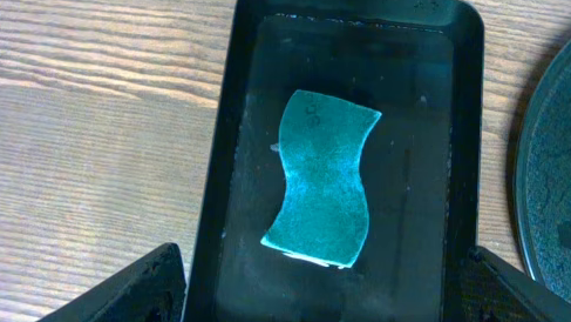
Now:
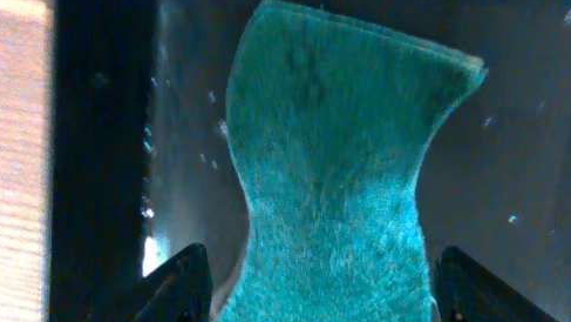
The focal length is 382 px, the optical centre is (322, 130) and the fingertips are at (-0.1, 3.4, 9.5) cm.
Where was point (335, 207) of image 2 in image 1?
[325, 166]
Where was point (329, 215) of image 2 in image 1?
[322, 169]
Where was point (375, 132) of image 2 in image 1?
[340, 137]
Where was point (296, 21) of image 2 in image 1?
[308, 95]
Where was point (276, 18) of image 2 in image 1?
[301, 95]
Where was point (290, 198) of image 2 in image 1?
[305, 167]
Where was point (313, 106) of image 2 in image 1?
[316, 127]
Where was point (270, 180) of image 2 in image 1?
[297, 161]
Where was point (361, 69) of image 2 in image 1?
[334, 113]
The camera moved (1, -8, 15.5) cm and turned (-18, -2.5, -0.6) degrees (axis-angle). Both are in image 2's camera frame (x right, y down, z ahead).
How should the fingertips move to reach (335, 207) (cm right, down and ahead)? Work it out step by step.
Match in image 1: (325, 166)
Lens distortion: small
With the camera's turn undone = (325, 166) rotated by (18, 2.5, 0.6) degrees = (342, 45)
Parallax in y = 45 - 207 = -162 px
Pixels from centre = 45 - 130 = -85 px
Depth = (focal length * move down - pixels from centre * move ahead) / parallax = (382 * (-8) - (-85) * 15.5) / (-162) = (-3056 - (-1317.5)) / (-162) = -1738.5 / (-162) = 10.7 cm
Right of the camera = (x - centre x) * depth / focal length = (335 - 322) * 10.7 / 382 = 0.4 cm
Down from the camera = (y - centre y) * depth / focal length = (207 - 130) * 10.7 / 382 = 2.2 cm
Offset = (right, down, depth) - fingertips = (0.4, 2.2, 10.7) - (-0.1, 3.4, 9.5) = (0.5, -1.2, 1.2) cm
If I closed now, would that point be between the fingertips? no
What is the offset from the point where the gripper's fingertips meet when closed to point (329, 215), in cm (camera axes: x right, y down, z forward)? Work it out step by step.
Match in image 1: (322, 169)
Lens distortion: small
With the camera's turn undone = (322, 169) rotated by (18, 2.5, 0.6) degrees = (339, 48)
Parallax in y = 48 - 215 = -167 px
Pixels from centre = 48 - 130 = -82 px
Depth = (focal length * move down - pixels from centre * move ahead) / parallax = (382 * (-8) - (-82) * 15.5) / (-167) = (-3056 - (-1271)) / (-167) = -1785 / (-167) = 10.7 cm
Right of the camera = (x - centre x) * depth / focal length = (329 - 322) * 10.7 / 382 = 0.2 cm
Down from the camera = (y - centre y) * depth / focal length = (215 - 130) * 10.7 / 382 = 2.4 cm
Offset = (right, down, depth) - fingertips = (0.2, 2.4, 10.7) - (-0.1, 3.4, 9.5) = (0.3, -1.0, 1.2) cm
If I closed now, would that point be between the fingertips? maybe
